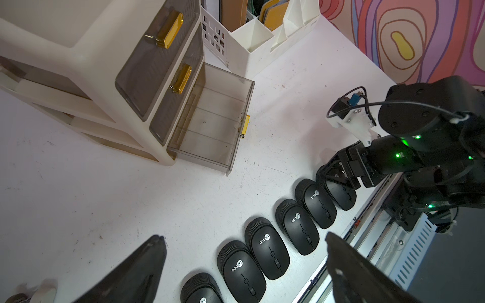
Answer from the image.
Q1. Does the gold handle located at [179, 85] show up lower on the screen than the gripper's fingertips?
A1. no

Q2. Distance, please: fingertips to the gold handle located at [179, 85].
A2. 8.8 inches

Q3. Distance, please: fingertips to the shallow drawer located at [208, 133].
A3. 11.7 inches

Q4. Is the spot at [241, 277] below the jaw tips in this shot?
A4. yes

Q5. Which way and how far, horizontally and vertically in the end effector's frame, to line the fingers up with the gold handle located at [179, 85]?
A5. left by 3.6 inches, up by 2.1 inches

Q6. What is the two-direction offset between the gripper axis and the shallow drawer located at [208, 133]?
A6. left by 3.0 inches, down by 2.0 inches

